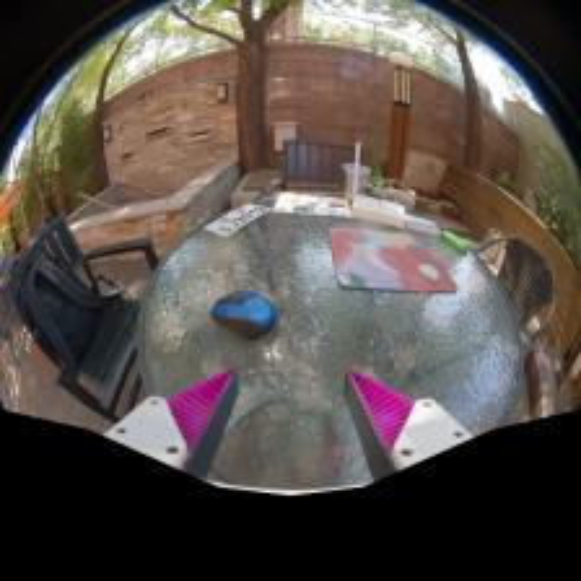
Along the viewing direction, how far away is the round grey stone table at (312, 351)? 27.4 cm
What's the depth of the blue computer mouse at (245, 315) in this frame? 28.2 cm
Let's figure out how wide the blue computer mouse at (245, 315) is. 5.4 cm
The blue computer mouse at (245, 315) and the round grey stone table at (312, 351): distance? 9.6 cm
